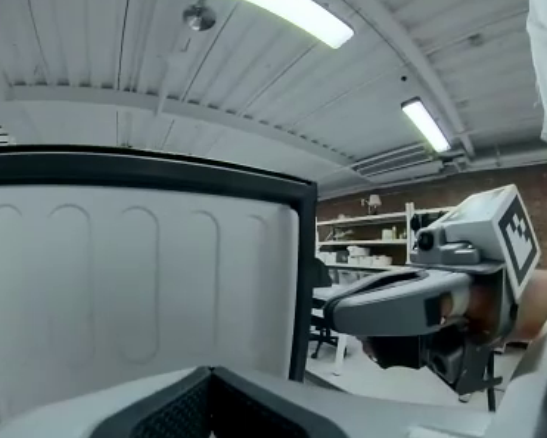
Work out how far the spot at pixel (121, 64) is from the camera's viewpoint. 162.2 cm
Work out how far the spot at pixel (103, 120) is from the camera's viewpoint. 228.9 cm
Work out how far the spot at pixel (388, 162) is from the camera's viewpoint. 398.2 cm
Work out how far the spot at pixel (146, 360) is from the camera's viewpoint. 15.4 cm
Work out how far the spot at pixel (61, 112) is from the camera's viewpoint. 185.7 cm
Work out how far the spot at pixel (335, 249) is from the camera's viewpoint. 485.4 cm
